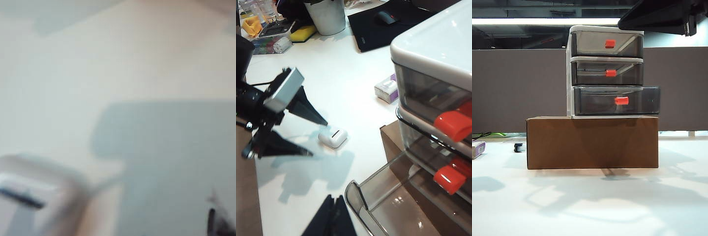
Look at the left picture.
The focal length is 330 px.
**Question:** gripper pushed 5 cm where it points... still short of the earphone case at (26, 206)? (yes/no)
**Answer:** No.

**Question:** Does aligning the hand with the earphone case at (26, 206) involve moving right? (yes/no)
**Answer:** No.

